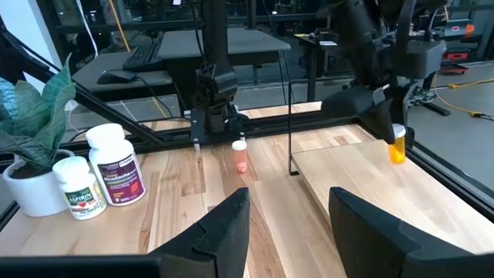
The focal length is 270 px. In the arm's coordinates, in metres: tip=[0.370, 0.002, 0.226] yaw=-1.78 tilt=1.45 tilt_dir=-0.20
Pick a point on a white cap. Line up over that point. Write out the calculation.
White cap: pixel (106, 133)
Where the gripper would land: below the image
Offset right in the image ≈ -0.263 m
Offset up in the image ≈ 0.290 m
Image right, in the arm's axes = (cos(yaw), sin(yaw)) = (cos(-1.78), sin(-1.78)) = (-0.208, -0.978)
Image up, in the arm's axes = (-sin(yaw), cos(yaw)) = (0.978, -0.208)
Move = offset right × image right + offset up × image up = -0.263 × (-0.208, -0.978) + 0.290 × (0.978, -0.208) = (0.338, 0.197) m
Target = tip + move = (0.370, 0.002) + (0.338, 0.197) = (0.708, 0.199) m
Distance to move = √(0.338² + 0.197²) = 0.391 m
Lined up to begin with (within 0.02 m)? 0.391 ≥ 0.02, so no
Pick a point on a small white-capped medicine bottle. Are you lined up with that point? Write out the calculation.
Small white-capped medicine bottle: pixel (112, 155)
Where the gripper would land: below the image
Offset right in the image ≈ -0.256 m
Offset up in the image ≈ 0.275 m
Image right, in the arm's axes = (cos(yaw), sin(yaw)) = (cos(-1.78), sin(-1.78)) = (-0.208, -0.978)
Image up, in the arm's axes = (-sin(yaw), cos(yaw)) = (0.978, -0.208)
Move = offset right × image right + offset up × image up = -0.256 × (-0.208, -0.978) + 0.275 × (0.978, -0.208) = (0.322, 0.193) m
Target = tip + move = (0.370, 0.002) + (0.322, 0.193) = (0.692, 0.195) m
Distance to move = √(0.322² + 0.193²) = 0.375 m
Lined up (within 0.02 m)? 0.375 ≥ 0.02, so no
